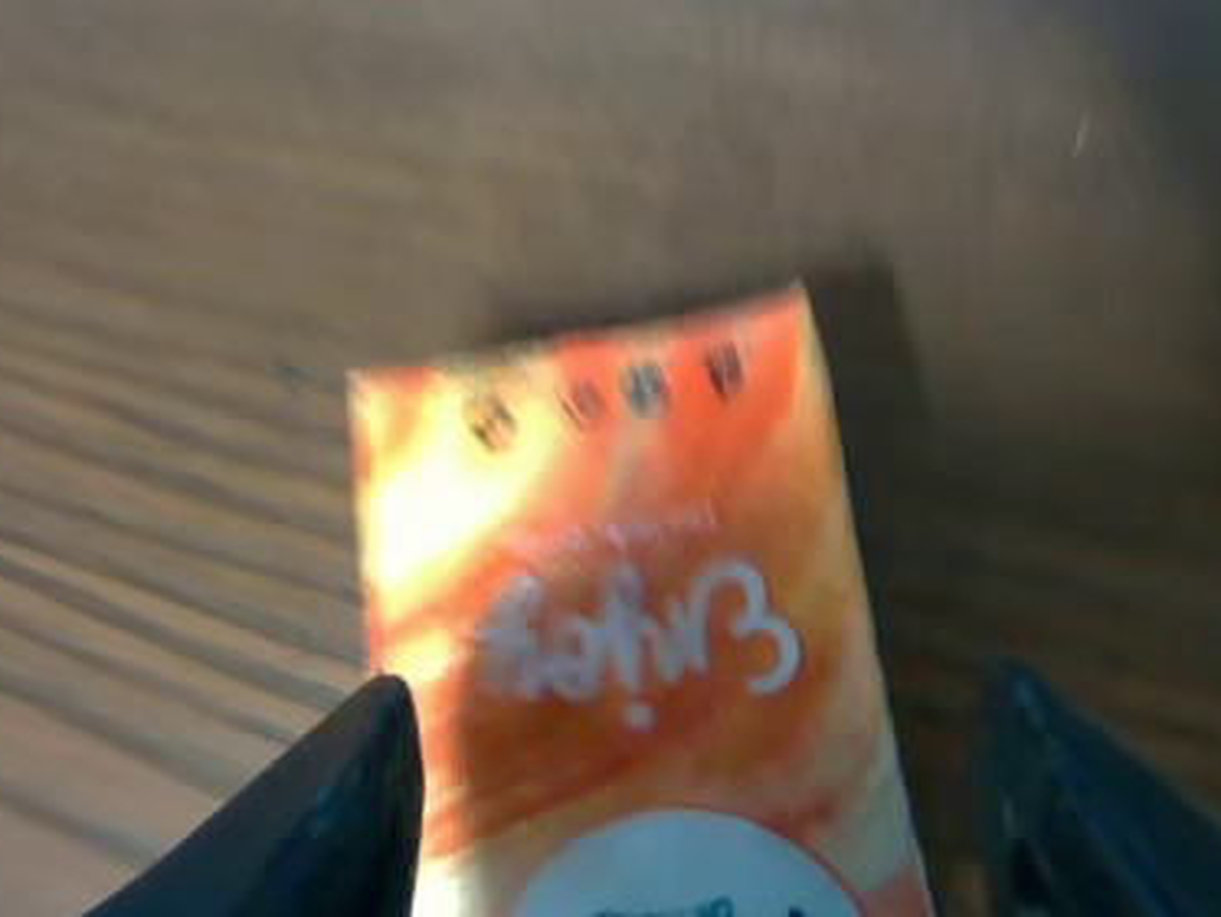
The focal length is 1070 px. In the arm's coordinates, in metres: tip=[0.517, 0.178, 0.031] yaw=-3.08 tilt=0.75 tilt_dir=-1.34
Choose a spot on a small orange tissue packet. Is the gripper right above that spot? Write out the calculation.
Small orange tissue packet: pixel (617, 607)
Spot straight below the gripper: (674, 764)
Gap right in the picture ~ -0.005 m
Gap up in the picture ~ 0.014 m
Picture right, in the arm's axes = (cos(yaw), sin(yaw)) = (cos(-3.08), sin(-3.08)) = (-0.998, -0.062)
Picture up, in the arm's axes = (-sin(yaw), cos(yaw)) = (0.062, -0.998)
Move = gap right * picture right + gap up * picture up = -0.005 * (-0.998, -0.062) + 0.014 * (0.062, -0.998) = (0.006, -0.014) m
New position = tip + move = (0.517, 0.178) + (0.006, -0.014) = (0.523, 0.164) m
Length of the move = sqrt(0.006**2 + (-0.014)**2) = 0.015 m
Lined up (within 0.02 m)? 0.015 < 0.02, so yes
